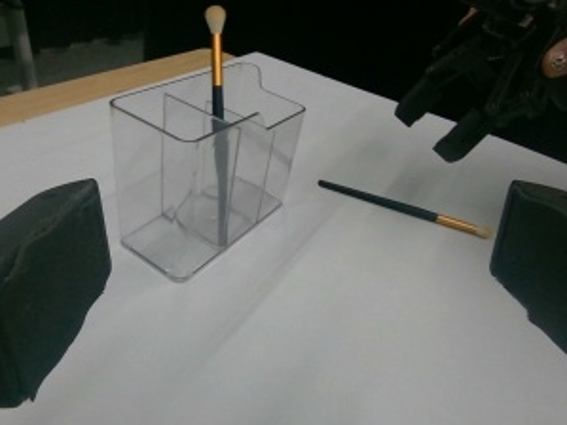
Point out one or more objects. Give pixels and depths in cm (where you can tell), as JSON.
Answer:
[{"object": "clear divided holder", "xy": [200, 177]}, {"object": "dark-handled brush", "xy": [219, 101], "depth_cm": 27.8}]

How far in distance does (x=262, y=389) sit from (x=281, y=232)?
13.1 centimetres

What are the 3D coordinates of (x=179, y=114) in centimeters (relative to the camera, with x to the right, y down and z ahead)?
(-6.3, -5.9, 24.7)

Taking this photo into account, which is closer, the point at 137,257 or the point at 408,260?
the point at 137,257

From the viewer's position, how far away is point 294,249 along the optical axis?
0.304 meters

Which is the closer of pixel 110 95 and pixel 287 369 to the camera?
pixel 287 369

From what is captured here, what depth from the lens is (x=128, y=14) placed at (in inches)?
94.91

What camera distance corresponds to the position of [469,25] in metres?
0.332

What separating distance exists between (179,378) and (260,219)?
142 millimetres

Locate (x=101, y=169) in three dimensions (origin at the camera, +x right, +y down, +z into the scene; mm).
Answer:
(-153, -36, 338)

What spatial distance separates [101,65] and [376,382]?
2.352m

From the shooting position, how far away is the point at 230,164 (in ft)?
0.784

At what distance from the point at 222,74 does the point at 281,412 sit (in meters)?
0.212

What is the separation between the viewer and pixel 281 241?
308mm

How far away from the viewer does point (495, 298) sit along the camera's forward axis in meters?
0.302

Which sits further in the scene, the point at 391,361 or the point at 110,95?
the point at 110,95

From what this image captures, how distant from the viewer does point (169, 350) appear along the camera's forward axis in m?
0.218

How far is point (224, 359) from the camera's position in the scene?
0.221m
